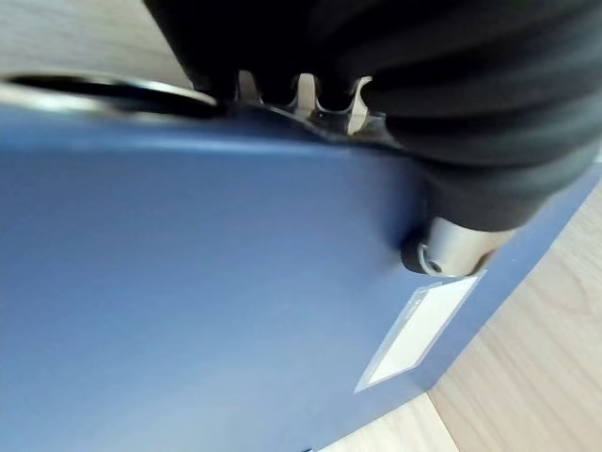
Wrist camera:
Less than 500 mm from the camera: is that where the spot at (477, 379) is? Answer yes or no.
Yes

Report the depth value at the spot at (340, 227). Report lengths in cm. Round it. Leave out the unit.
8

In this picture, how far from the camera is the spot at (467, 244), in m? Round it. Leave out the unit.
0.08

